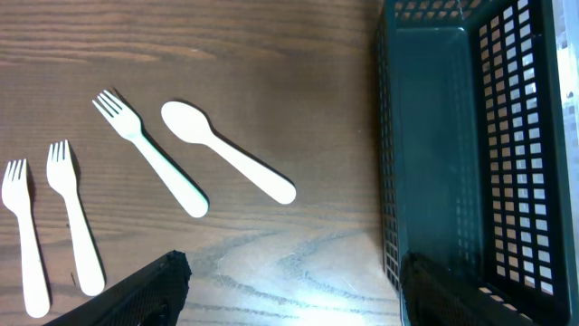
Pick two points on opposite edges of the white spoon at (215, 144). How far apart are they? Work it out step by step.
Actual size ≈ 16.4 cm
Opposite edges: (165, 105), (289, 203)
Size in the image = √((289 - 165)² + (203 - 105)²) = 158 px
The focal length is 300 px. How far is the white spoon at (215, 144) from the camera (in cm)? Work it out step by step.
Depth = focal length · actual size / size in the image = 300 · 16.4 / 158 = 31.1 cm
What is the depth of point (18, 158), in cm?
30.4
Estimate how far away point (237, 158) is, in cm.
30.2
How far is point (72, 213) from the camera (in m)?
0.30
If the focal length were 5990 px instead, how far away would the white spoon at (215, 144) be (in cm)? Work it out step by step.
Depth = focal length · actual size / size in the image = 5990 · 16.4 / 158 = 621.7 cm
